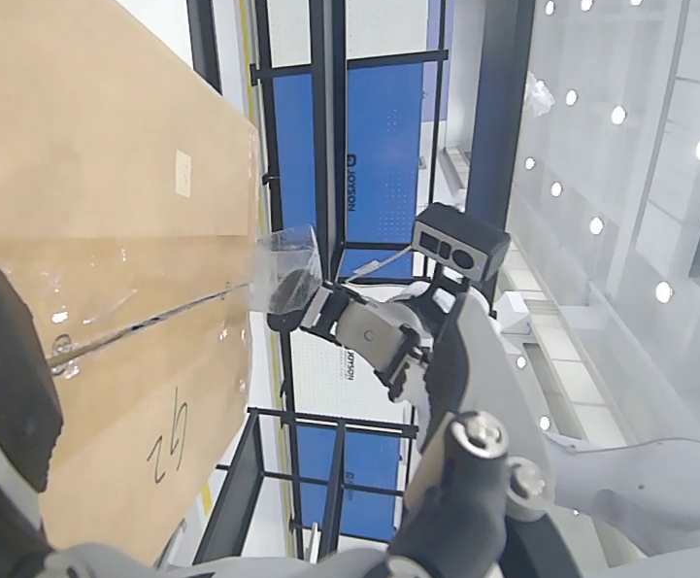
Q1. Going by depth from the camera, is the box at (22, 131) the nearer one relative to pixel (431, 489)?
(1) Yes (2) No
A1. (2) No

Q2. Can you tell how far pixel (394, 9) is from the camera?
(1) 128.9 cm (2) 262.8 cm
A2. (2) 262.8 cm

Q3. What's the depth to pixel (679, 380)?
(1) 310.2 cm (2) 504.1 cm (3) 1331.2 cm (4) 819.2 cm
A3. (2) 504.1 cm

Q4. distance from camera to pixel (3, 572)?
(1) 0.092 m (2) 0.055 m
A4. (2) 0.055 m

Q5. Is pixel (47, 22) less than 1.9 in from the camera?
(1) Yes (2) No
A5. (2) No

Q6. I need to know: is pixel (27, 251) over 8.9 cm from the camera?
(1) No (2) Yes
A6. (2) Yes

